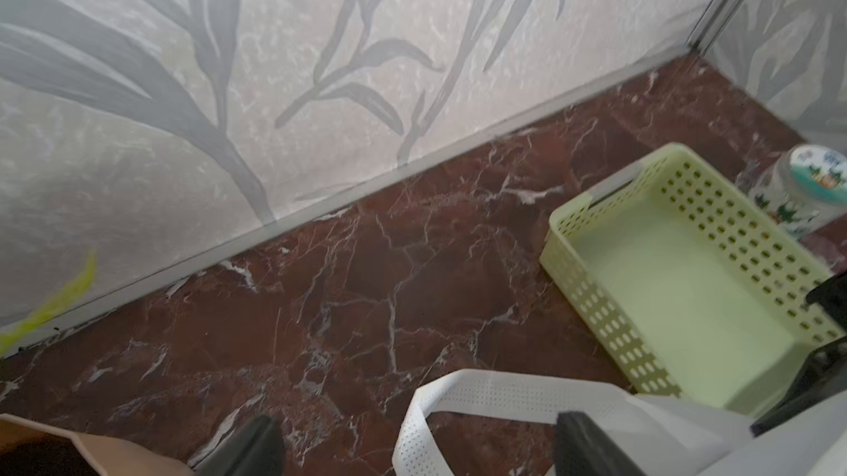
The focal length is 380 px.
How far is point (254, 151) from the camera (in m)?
0.427
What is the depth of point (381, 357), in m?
0.414
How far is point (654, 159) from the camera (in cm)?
44.3
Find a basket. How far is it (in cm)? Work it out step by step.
Pixel: (681, 274)
Opposite edges: (614, 359), (759, 211)
Size in pixels = √((759 − 614)² + (359 − 211)²) = 207 px
True size ≈ 22.4 cm
Distance = focal length × true size ÷ size in pixels = 380 × 22.4 ÷ 207 = 41.1 cm
